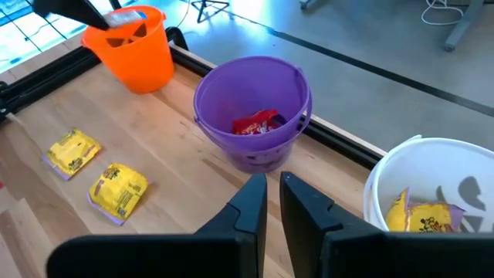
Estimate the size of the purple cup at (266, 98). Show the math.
True span: about 15.0 cm
Opposite edges: (217, 145), (298, 68)
Span in pixels = sqrt((298 - 217)^2 + (145 - 68)^2) = 112 px
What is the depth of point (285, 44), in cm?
200.4
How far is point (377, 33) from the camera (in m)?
1.970
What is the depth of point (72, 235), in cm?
34.7
